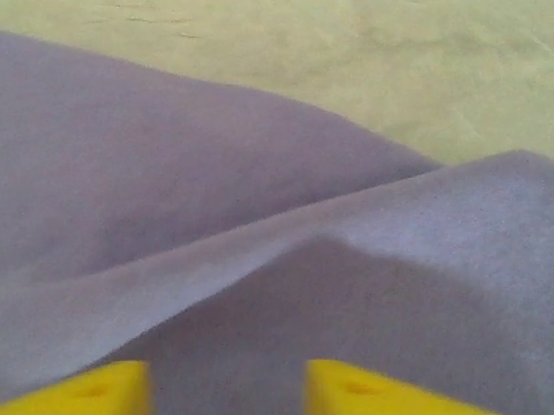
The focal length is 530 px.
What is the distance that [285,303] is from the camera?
0.502 ft

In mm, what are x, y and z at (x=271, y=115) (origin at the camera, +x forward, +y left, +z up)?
(175, 2, 31)

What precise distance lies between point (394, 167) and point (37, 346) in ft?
0.40

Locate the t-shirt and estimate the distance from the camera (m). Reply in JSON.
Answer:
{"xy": [62, 174], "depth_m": 0.171}

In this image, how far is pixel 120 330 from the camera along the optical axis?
0.486 ft

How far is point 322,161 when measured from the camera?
170 mm

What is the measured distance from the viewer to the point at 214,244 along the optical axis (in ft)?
0.51

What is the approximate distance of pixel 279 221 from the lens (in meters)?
0.16

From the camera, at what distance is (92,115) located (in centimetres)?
17.7

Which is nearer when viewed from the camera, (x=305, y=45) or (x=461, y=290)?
(x=461, y=290)

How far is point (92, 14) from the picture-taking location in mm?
189

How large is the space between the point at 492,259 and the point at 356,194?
41 millimetres

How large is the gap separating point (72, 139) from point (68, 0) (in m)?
0.06

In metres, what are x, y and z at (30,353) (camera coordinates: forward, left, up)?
(0.149, 0.072, -0.043)

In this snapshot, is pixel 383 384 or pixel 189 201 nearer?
pixel 383 384

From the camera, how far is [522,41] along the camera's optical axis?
17.8 centimetres

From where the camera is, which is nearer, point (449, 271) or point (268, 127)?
point (449, 271)

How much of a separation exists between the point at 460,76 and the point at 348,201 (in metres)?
0.06
